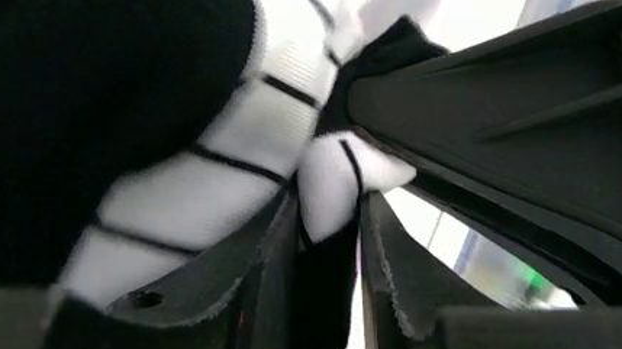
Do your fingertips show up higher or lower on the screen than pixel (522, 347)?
In the 2D image, the fingertips appear higher than pixel (522, 347).

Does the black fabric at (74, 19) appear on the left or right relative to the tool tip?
It's left for the black fabric at (74, 19).

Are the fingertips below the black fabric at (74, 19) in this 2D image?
Yes.

